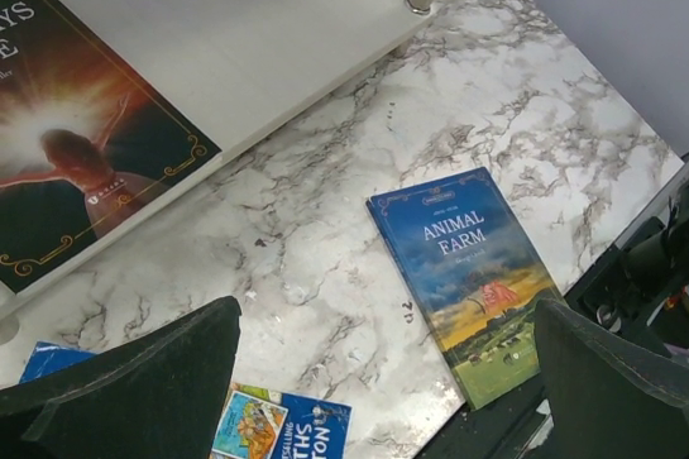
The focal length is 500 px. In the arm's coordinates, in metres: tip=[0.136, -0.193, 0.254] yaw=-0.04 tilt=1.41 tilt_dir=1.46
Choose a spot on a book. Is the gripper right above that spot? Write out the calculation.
Book: pixel (473, 269)
Spot straight below the gripper: (274, 428)
Error right in the picture: about 0.168 m
Error up in the picture: about 0.157 m
Picture right, in the arm's axes = (cos(yaw), sin(yaw)) = (cos(-0.04), sin(-0.04)) = (0.999, -0.040)
Picture up, in the arm's axes = (-sin(yaw), cos(yaw)) = (0.040, 0.999)
Move = error right * picture right + error up * picture up = 0.168 * (0.999, -0.040) + 0.157 * (0.040, 0.999) = (0.174, 0.150) m
Target = tip + move = (0.136, -0.193) + (0.174, 0.150) = (0.310, -0.043) m
Distance to move = sqrt(0.174^2 + 0.150^2) = 0.230 m
Lined up (within 0.02 m)? 0.230 >= 0.02, so no
